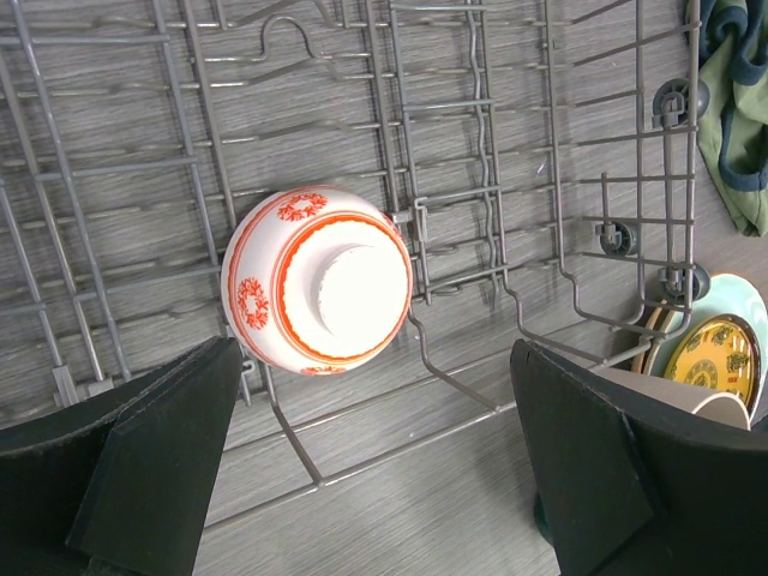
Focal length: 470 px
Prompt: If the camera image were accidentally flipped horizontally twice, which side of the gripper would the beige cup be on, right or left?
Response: right

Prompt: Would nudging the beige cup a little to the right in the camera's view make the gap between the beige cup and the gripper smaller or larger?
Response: larger

